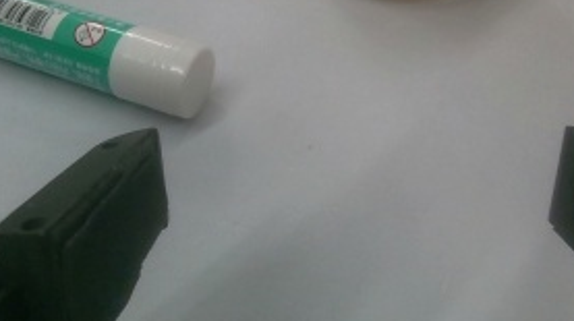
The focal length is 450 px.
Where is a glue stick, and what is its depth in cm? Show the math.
Position in the image: (121, 59)
Edges: (58, 74), (77, 9)
Size in the image = sqrt((77 - 58)^2 + (74 - 9)^2) = 68 px
Physical size ≈ 2.3 cm
Distance from the camera = focal length * physical size / size in the image = 450 * 2.3 / 68 = 15.2 cm
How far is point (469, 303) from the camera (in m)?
0.129
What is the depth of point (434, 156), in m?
0.159
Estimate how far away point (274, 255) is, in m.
0.132
